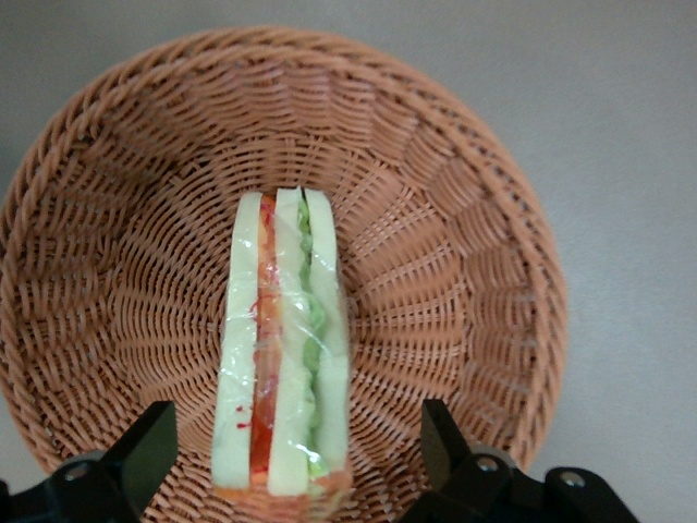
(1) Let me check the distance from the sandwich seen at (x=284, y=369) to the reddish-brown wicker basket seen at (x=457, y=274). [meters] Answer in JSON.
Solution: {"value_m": 0.122}
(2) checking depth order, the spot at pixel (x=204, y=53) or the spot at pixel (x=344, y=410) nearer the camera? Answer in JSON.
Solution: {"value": "spot at pixel (x=344, y=410)"}
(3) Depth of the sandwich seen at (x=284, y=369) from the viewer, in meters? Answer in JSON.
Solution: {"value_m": 0.156}
